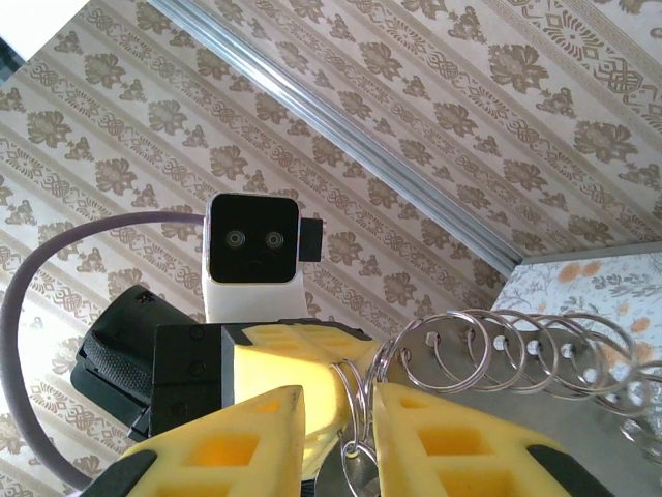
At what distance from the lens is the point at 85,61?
71.3 centimetres

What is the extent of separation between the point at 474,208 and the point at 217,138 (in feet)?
1.65

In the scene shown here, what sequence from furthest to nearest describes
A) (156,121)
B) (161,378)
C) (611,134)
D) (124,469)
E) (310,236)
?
(156,121)
(611,134)
(310,236)
(161,378)
(124,469)

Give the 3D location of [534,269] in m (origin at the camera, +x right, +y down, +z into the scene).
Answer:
(0.358, 0.038, 0.719)

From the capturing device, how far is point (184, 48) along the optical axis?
75.3 centimetres

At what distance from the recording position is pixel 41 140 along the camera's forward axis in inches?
27.02

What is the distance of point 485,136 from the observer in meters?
0.58

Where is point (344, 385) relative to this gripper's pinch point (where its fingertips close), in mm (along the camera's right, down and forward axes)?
(2, 0, 10)

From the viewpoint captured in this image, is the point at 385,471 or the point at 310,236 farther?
the point at 310,236

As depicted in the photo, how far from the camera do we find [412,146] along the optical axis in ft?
2.35

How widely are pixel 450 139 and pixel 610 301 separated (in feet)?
1.05

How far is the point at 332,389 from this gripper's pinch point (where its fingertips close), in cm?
1.0

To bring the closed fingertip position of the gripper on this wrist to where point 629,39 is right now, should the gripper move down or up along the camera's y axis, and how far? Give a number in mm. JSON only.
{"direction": "up", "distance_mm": 221}

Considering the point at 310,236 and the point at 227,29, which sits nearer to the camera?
the point at 310,236

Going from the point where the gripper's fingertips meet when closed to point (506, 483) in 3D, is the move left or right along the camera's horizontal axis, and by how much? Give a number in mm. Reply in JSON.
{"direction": "right", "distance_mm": 24}

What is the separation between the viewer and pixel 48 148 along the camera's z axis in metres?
0.69

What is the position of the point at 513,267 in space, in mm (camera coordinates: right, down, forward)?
(363, 39, 814)

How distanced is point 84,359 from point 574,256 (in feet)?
2.25

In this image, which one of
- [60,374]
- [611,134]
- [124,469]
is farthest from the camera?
[60,374]

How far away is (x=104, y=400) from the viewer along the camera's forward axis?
0.24 metres

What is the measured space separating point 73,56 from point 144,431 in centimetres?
73.7

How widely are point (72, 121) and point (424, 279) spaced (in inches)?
27.78

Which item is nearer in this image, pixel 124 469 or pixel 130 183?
pixel 124 469

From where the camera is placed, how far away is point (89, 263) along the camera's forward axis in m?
0.69

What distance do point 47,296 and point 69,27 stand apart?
0.48m

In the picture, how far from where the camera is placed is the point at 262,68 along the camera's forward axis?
29.70 inches

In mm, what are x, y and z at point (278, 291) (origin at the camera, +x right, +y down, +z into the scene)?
(-27, 21, 199)
